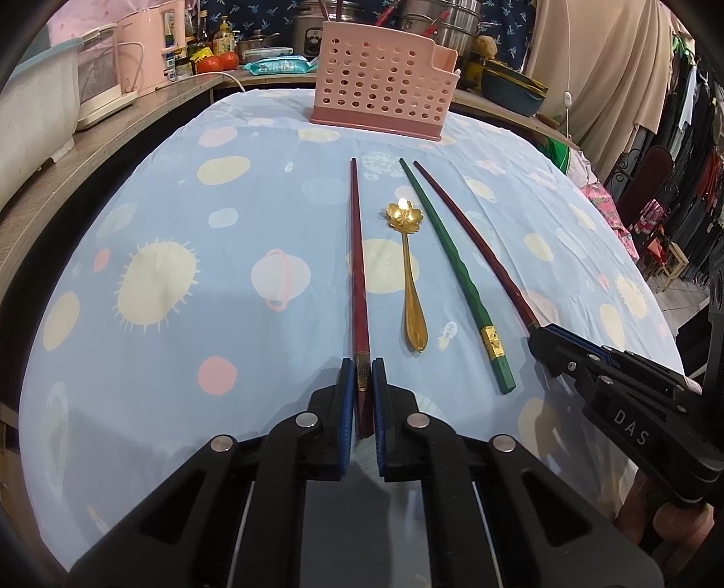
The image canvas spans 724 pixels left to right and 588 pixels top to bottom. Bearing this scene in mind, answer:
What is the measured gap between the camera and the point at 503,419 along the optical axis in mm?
121

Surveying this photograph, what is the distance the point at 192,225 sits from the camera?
0.170 m

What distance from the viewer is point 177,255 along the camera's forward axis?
0.151m

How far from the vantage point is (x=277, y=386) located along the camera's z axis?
118 millimetres

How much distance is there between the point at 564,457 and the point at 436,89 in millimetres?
404

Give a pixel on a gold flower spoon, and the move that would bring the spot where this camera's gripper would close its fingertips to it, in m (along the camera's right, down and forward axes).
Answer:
(407, 276), offset (0.028, -0.045, 0.040)

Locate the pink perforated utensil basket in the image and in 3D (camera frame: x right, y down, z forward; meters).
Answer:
(385, 86), at (0.028, -0.259, 0.278)

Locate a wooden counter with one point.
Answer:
(91, 149)

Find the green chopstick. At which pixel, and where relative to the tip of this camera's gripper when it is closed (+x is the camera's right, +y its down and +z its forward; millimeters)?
(461, 275), offset (65, -46, 44)

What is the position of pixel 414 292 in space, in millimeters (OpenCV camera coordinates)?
(30, 0, 163)

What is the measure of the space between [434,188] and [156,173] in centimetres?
28.2

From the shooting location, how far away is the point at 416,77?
26.8 cm

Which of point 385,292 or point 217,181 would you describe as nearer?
point 385,292

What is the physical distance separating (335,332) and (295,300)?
2.8cm

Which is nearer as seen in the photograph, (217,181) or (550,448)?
(550,448)

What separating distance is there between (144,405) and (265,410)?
65 mm

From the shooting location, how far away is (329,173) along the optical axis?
0.230 meters

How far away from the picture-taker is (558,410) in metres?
0.125

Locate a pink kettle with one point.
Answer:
[145,45]

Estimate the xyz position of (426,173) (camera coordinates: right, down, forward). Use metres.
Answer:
(0.063, -0.118, 0.253)

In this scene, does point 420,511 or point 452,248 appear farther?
point 452,248

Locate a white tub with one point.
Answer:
[32, 118]

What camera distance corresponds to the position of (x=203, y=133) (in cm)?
26.4
